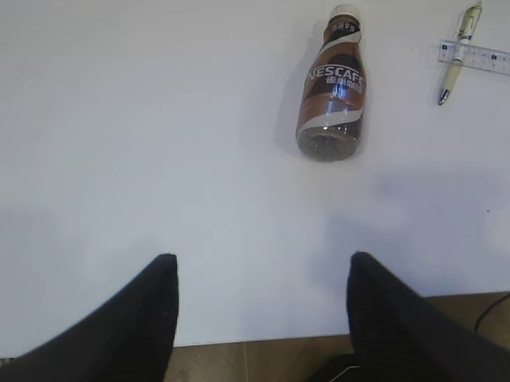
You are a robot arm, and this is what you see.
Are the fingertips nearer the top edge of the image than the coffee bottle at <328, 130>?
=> no
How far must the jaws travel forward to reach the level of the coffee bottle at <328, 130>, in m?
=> 0.222 m
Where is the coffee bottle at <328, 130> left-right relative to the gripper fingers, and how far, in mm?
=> right 58 mm
